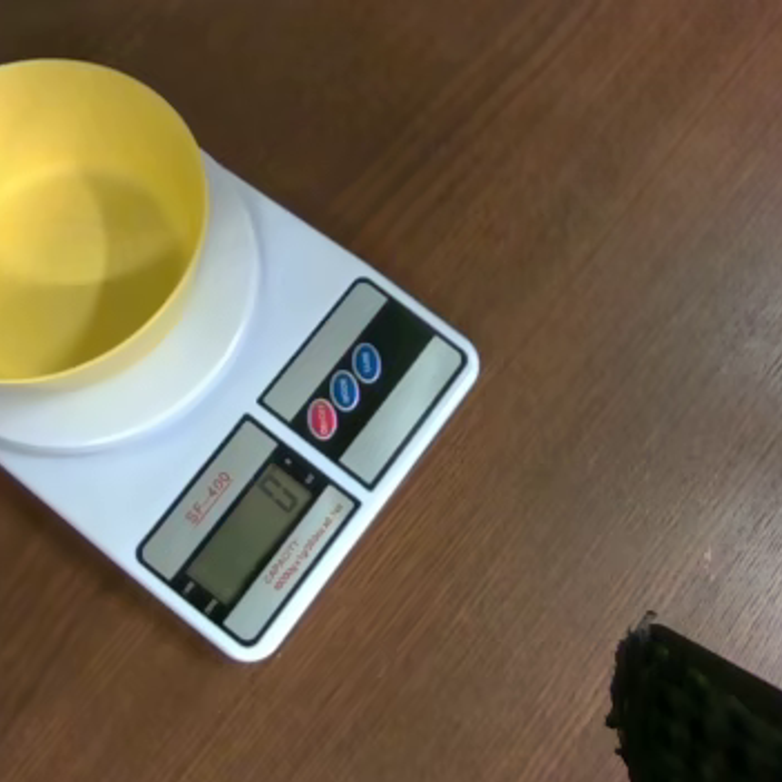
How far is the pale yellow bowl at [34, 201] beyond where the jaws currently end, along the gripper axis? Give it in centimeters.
Roughly 22 centimeters ahead of the tips.

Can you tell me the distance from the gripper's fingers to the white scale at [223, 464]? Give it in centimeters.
About 18 centimeters from the white scale at [223, 464].

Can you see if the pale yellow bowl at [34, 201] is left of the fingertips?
yes

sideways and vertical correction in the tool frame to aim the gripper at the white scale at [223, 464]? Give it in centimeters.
You'd move 3 centimeters to the left and 7 centimeters down.

